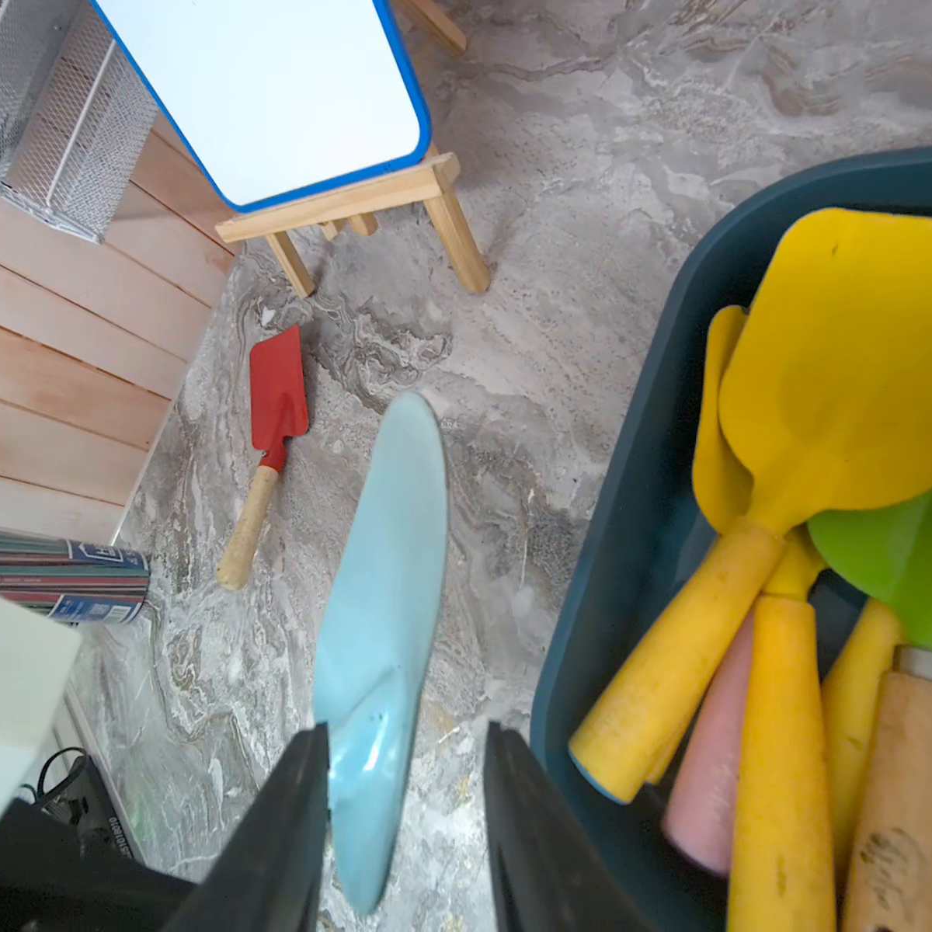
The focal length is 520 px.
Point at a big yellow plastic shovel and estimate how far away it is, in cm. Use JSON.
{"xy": [903, 312], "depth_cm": 16.1}
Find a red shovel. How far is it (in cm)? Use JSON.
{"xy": [277, 380], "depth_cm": 43.4}
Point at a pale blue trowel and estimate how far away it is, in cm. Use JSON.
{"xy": [365, 817], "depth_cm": 12.0}
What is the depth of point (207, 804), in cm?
36.9
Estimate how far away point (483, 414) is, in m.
0.316
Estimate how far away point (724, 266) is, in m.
0.197
